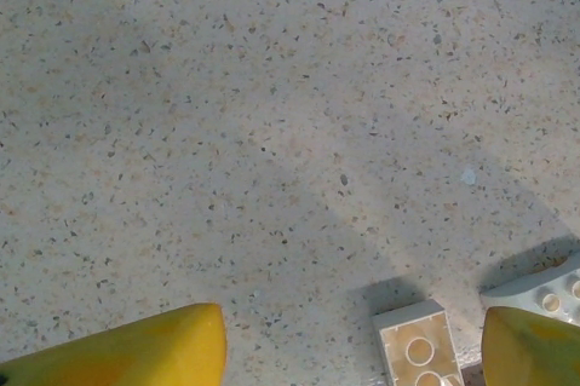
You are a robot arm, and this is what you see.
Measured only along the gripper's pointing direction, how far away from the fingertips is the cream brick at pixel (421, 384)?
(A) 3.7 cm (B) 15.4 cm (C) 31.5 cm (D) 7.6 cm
D
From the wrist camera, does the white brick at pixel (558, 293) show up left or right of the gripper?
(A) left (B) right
B
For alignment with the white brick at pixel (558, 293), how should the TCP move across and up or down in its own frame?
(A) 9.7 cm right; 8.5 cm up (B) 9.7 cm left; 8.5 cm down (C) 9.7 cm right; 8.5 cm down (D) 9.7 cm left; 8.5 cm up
C
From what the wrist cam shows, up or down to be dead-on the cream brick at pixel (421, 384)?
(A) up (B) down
B
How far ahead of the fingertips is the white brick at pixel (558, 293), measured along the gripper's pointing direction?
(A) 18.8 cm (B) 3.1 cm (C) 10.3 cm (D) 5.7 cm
C
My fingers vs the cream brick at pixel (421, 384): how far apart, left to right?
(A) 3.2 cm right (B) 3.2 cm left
A
